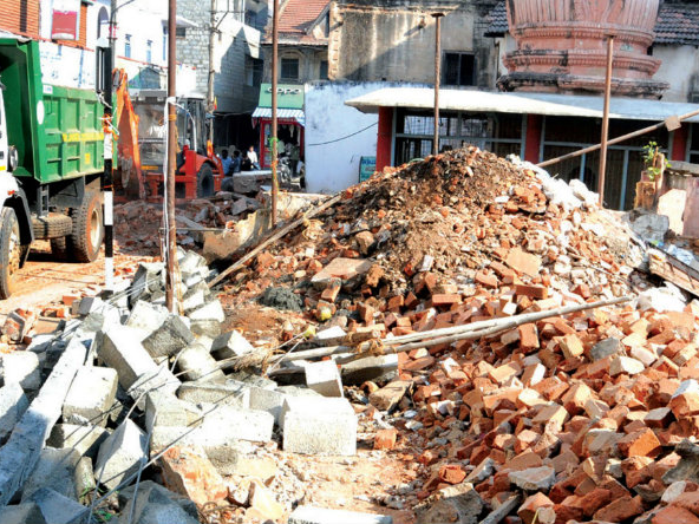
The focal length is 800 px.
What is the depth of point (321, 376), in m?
6.008
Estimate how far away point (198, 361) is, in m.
6.105
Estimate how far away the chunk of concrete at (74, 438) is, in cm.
482.8
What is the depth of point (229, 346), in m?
6.605
